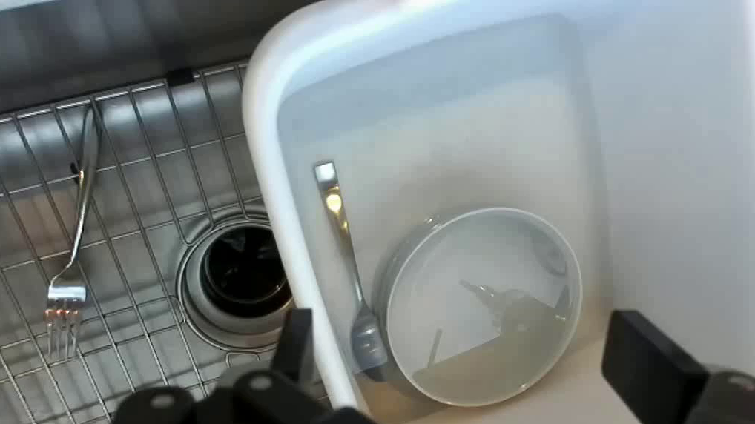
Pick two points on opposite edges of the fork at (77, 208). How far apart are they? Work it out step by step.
True span ≈ 21.0 cm
Edge pixels: (59, 360), (90, 104)
Apparent span = √((90 - 59)² + (360 - 104)²) = 258 px
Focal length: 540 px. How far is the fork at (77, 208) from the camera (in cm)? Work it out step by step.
Depth = focal length × true span / apparent span = 540 × 21.0 / 258 = 44.0 cm
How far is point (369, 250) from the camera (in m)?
0.466
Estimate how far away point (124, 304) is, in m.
0.458
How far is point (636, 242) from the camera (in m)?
0.477
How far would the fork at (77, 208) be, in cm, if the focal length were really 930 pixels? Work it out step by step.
Depth = focal length × true span / apparent span = 930 × 21.0 / 258 = 75.7 cm
